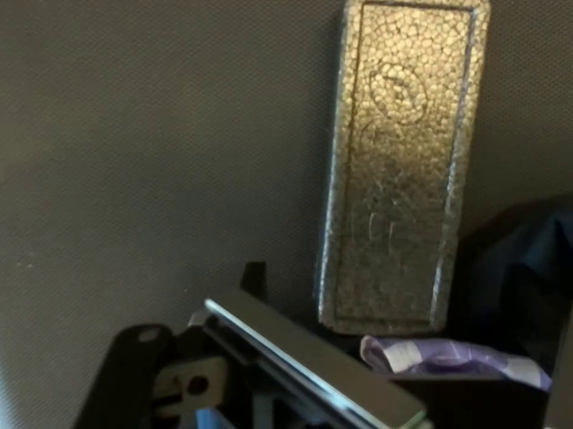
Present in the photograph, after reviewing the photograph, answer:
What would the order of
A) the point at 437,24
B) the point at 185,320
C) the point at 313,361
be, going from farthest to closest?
the point at 185,320, the point at 437,24, the point at 313,361

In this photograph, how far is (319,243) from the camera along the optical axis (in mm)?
174

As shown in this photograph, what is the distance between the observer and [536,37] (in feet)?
0.527

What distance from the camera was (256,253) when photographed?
186mm

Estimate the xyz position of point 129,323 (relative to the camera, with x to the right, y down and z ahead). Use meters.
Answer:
(-0.070, 0.049, 0.198)

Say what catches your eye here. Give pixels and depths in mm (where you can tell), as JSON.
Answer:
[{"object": "duster", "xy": [396, 178], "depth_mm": 153}, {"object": "purple checked cloth", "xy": [456, 353]}]

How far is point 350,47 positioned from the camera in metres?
0.145

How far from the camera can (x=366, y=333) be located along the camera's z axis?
0.166m

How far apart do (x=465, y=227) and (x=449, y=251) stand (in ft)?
0.092

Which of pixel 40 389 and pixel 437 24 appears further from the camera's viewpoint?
pixel 40 389

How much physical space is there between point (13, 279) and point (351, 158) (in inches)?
6.13

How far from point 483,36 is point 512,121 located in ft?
0.136

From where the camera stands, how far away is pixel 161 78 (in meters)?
0.172

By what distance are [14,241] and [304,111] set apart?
0.442 ft

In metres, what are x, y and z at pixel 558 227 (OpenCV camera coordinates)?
(0.094, 0.005, 0.149)

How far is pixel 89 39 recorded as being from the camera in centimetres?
17.1

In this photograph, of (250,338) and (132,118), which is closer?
(250,338)

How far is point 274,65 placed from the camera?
0.553ft
